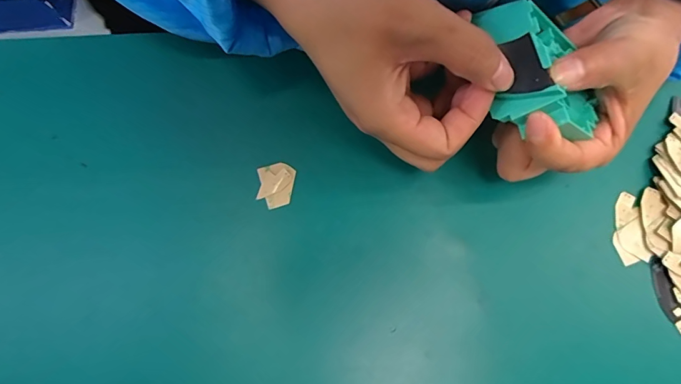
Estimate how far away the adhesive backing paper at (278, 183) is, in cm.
27.4
